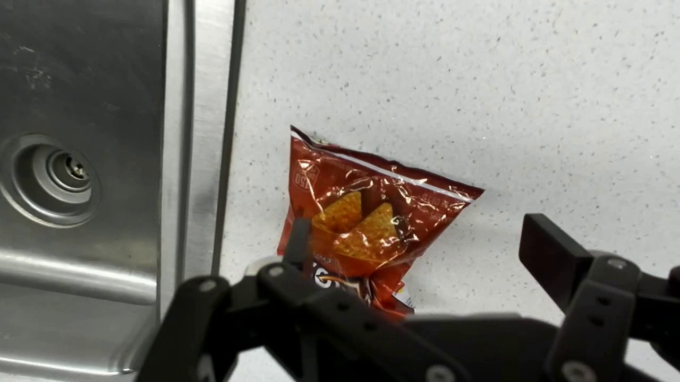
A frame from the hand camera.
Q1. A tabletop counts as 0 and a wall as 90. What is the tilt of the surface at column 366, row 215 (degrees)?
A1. 26

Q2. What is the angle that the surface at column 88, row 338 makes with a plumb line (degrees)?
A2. 7

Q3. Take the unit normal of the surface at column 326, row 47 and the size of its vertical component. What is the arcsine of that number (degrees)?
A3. 90

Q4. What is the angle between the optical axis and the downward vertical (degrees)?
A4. 25

